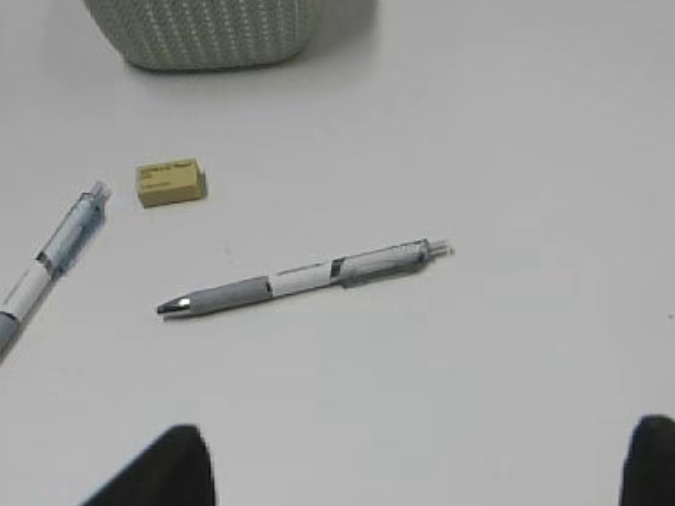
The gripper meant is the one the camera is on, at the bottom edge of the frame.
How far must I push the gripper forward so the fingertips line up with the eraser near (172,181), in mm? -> roughly 352 mm
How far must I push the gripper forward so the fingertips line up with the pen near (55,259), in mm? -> roughly 309 mm
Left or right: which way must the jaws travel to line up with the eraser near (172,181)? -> left
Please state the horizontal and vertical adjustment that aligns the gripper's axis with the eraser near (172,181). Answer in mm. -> 126 mm left, 57 mm down
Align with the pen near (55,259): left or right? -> left
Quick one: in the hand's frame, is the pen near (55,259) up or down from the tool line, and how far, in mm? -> 84 mm down
